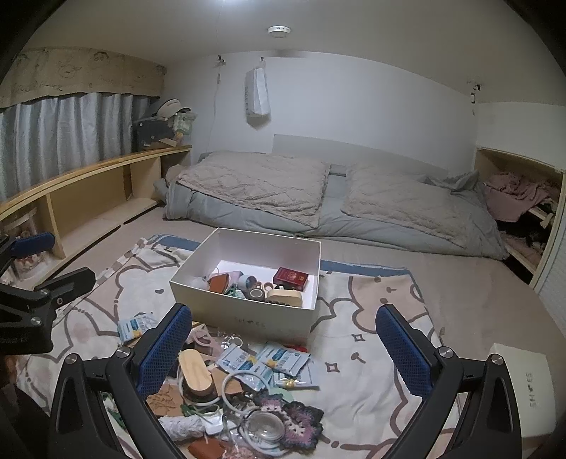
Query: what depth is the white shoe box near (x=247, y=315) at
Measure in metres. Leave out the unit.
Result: 0.407
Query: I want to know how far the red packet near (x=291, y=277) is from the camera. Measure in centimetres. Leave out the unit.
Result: 59.6
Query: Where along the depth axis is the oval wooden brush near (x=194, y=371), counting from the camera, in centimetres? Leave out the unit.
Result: 29.4
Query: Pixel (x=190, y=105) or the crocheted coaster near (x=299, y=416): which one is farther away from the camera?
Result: pixel (x=190, y=105)
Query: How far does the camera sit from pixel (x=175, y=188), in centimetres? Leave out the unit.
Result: 90.5
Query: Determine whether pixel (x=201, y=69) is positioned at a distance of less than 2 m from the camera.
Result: yes
